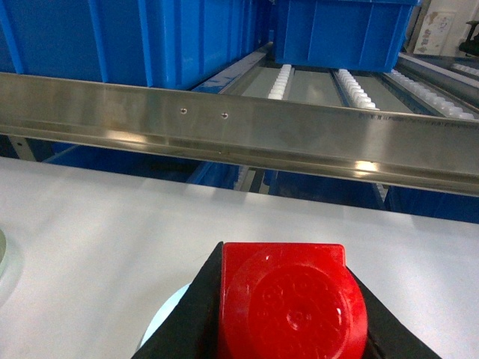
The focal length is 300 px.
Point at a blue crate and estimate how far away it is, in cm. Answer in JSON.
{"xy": [322, 41], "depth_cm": 77.9}
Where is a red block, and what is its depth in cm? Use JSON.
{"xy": [292, 304], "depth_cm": 6.3}
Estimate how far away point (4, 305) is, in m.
0.346
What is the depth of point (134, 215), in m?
0.462
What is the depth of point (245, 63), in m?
0.640
